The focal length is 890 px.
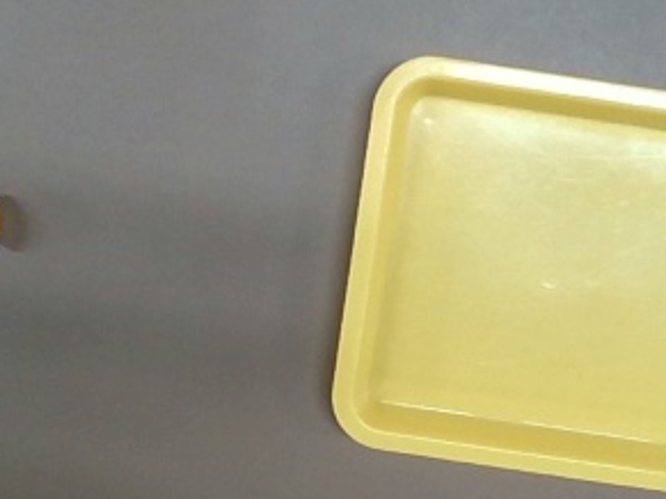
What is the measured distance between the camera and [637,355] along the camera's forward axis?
60.9cm

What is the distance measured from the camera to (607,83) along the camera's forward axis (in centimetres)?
58.3

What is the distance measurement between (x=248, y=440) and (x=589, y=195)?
0.295 m

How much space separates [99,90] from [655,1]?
372 millimetres

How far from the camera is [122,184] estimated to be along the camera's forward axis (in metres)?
0.615

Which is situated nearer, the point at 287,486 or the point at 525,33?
the point at 525,33

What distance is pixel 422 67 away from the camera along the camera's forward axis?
566mm

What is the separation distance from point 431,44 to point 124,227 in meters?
0.243

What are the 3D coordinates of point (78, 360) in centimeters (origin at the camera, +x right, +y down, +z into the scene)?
(-18.1, 8.0, 63.6)

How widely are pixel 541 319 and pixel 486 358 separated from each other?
0.047 m

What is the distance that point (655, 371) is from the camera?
0.610 metres

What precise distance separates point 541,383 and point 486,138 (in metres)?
0.175

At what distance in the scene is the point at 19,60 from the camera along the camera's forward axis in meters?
0.607

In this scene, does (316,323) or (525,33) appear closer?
(525,33)

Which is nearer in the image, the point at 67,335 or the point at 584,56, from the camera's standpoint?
the point at 584,56

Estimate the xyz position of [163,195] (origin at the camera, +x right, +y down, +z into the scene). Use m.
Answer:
(-0.116, -0.036, 0.614)

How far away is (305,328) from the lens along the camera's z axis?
62.1 cm

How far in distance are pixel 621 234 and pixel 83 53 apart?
15.08 inches

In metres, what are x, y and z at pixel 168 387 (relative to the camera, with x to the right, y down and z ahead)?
(-0.118, 0.099, 0.634)

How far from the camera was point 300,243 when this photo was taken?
0.613m

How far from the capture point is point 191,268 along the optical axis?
0.620 m
